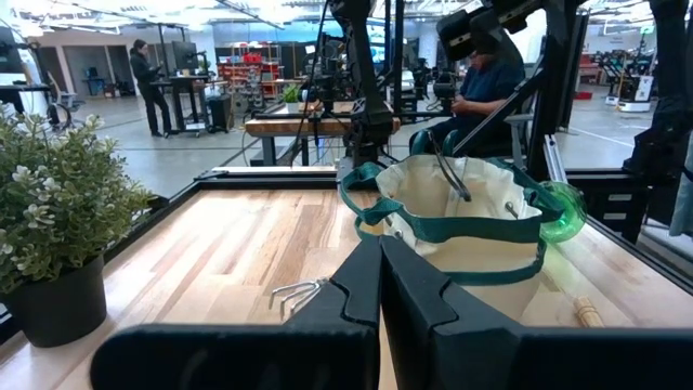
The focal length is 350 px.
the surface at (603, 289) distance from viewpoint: 16.7 in
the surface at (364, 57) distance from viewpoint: 26.5 in
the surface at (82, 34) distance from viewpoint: 157.5 in
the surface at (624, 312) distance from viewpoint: 15.2 in
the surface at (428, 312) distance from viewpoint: 2.5 in
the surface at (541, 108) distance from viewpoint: 27.8 in
